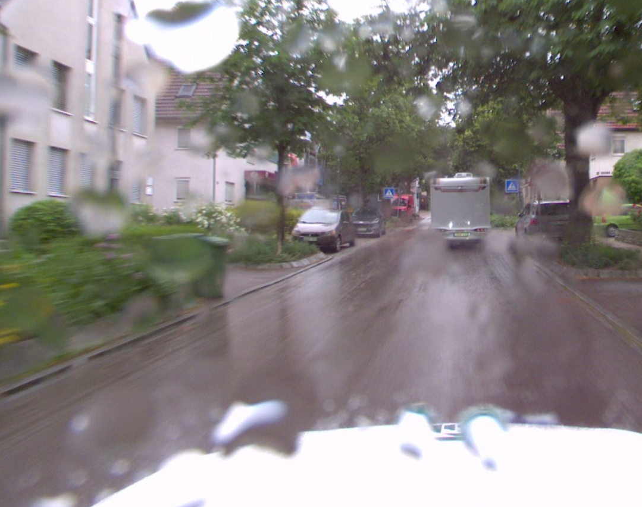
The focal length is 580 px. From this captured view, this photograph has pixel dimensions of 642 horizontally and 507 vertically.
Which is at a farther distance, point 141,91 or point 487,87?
point 141,91

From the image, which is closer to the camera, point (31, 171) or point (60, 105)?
point (31, 171)

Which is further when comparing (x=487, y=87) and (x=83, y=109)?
(x=83, y=109)

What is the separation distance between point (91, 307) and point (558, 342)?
5631 millimetres

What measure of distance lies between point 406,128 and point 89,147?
1738cm

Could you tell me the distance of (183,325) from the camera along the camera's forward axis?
8822 millimetres

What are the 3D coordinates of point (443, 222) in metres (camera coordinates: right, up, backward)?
(4.55, 1.09, -20.58)

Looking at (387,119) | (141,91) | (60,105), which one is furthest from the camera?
(387,119)

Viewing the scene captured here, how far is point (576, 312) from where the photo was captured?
25.4 feet

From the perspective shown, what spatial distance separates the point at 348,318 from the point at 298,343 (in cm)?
156

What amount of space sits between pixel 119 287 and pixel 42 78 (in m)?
14.7

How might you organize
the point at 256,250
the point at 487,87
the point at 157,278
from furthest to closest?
the point at 487,87
the point at 256,250
the point at 157,278

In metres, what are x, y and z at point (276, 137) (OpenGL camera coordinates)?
(-1.12, 3.27, -16.87)

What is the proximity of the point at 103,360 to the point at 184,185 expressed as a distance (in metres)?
25.7

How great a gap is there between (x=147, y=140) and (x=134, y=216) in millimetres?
4517

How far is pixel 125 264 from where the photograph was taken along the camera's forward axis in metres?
9.14

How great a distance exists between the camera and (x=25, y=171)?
65.3 ft

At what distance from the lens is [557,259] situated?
44.3 feet

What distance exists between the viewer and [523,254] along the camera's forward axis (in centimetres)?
1776

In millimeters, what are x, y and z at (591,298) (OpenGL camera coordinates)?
(4434, -754, -8837)

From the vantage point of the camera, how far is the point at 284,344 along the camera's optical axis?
6.89 m

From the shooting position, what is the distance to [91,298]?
7.90m

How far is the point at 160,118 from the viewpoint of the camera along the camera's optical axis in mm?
31189
